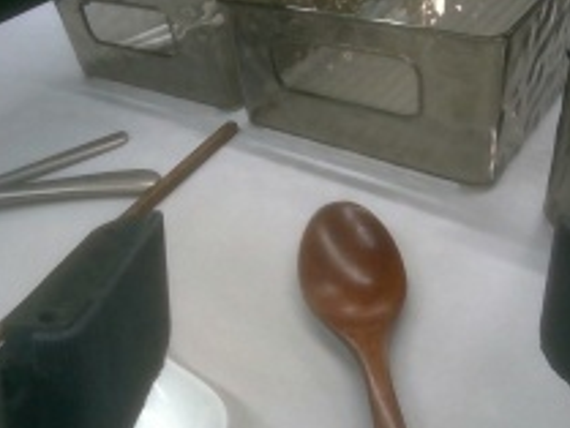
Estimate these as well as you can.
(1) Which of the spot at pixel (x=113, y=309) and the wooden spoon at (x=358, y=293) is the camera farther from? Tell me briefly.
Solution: It would be the wooden spoon at (x=358, y=293).
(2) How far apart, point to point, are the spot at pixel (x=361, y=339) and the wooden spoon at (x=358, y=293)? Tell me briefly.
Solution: The distance is about 0.7 inches.
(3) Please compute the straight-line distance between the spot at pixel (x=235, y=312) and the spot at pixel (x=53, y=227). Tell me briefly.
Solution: Around 4.7 inches.
